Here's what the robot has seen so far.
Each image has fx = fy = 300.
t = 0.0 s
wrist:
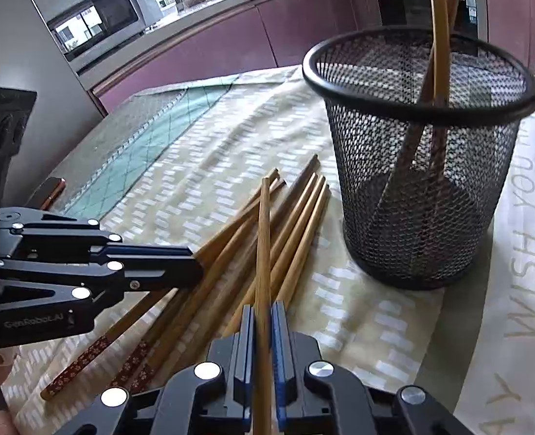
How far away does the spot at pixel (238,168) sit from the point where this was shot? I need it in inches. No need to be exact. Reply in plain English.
Depth: 9 inches.
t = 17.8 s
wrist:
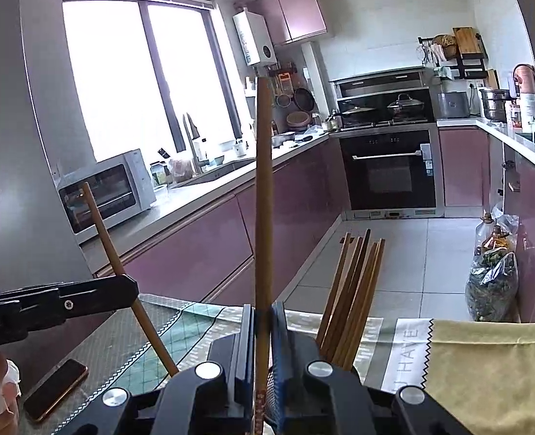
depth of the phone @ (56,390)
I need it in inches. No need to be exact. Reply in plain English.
Approximately 14 inches.
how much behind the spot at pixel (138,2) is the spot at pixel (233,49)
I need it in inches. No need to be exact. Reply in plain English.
My estimate is 27 inches.
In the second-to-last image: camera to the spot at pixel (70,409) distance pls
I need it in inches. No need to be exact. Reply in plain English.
The spot at pixel (70,409) sits about 5 inches away.
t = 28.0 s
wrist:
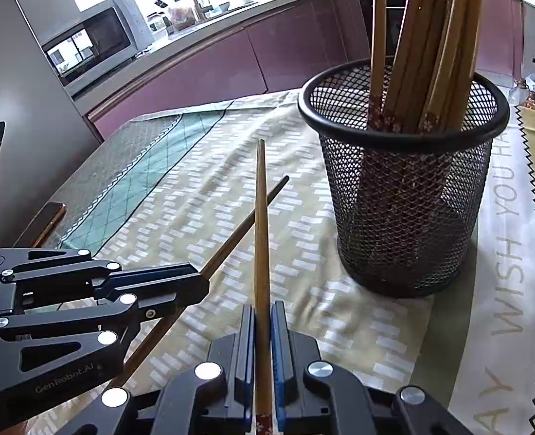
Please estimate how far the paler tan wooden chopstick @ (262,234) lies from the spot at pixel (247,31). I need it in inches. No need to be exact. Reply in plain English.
I'd say 45 inches.
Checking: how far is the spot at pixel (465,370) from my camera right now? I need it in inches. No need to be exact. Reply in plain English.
About 4 inches from the camera.
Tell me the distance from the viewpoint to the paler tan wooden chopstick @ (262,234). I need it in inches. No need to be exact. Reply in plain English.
Maybe 6 inches.
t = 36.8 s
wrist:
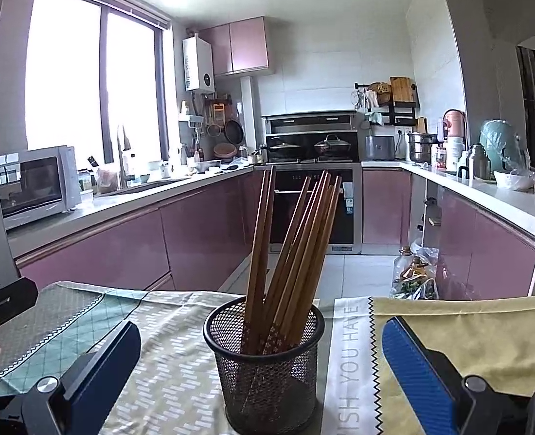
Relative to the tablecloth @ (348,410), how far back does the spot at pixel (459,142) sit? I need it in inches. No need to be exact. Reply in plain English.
48 inches.
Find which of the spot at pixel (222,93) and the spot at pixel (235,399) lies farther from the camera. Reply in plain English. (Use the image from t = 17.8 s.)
The farther one is the spot at pixel (222,93).
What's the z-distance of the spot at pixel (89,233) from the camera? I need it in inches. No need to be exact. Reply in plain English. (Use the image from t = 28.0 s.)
Its depth is about 11 inches.
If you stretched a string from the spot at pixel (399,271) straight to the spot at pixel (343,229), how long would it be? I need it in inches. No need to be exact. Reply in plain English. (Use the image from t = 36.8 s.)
Around 33 inches.
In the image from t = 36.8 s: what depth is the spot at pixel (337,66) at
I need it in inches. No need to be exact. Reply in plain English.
102 inches from the camera.
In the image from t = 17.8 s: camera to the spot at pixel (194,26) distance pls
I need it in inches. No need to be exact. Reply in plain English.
Estimated at 81 inches.
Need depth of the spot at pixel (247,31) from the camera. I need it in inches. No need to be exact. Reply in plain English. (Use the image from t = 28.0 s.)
40 inches, roughly.
